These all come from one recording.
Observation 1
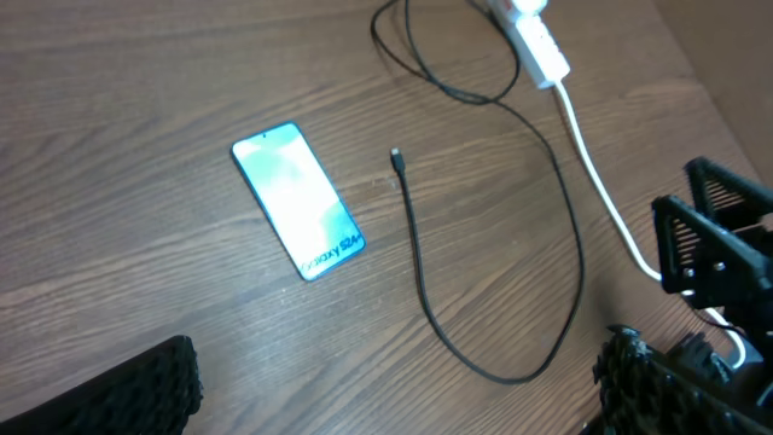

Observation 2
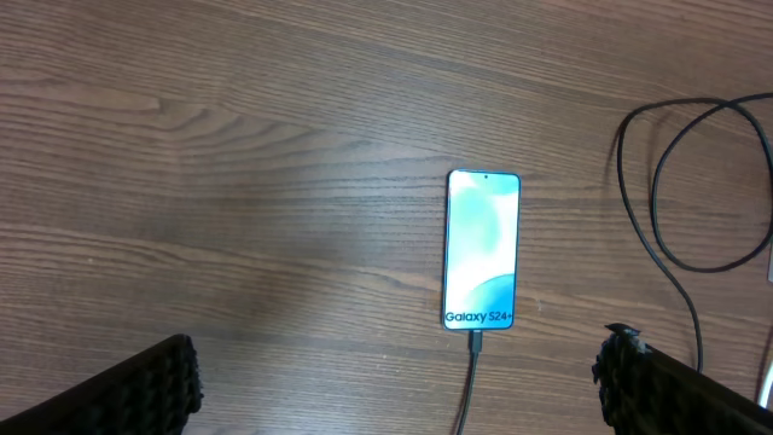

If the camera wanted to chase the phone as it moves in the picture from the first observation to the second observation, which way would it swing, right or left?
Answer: Right.
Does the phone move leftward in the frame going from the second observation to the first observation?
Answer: Yes.
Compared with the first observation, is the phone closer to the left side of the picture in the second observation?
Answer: No.
